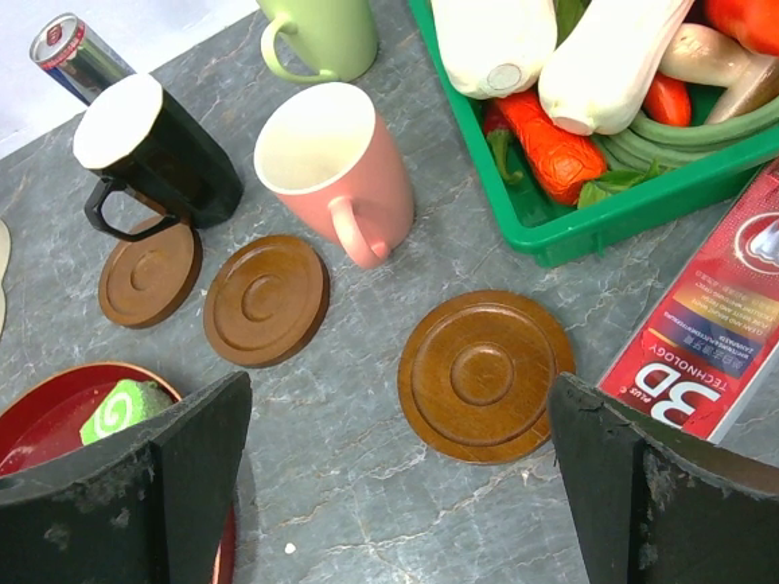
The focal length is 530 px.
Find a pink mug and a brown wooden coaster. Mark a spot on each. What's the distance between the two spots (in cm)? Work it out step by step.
Pink mug: at (327, 155), depth ≈ 35.5 cm
Brown wooden coaster: at (482, 359), depth ≈ 32.9 cm
Gap across the image ≈ 16.9 cm
Depth gap = 35.5 - 32.9 = 2.6 cm
Distance = sqrt(gap across the image^2 + depth gap^2) = sqrt(16.9^2 + 2.6^2) = 17.1 cm
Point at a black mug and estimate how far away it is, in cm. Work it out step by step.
Pixel: (139, 140)
Edges: (92, 225), (198, 124)
Span in pixels = sqrt((198 - 92)^2 + (225 - 124)^2) = 146 px
Real span ≈ 11.0 cm
Distance from the camera = focal length * real span / span in pixels = 530 * 11.0 / 146 = 39.9 cm
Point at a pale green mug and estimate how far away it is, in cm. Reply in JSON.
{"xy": [330, 34], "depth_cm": 42.3}
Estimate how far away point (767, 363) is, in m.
0.243
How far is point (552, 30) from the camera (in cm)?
30.5
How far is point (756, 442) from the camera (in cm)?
26.7
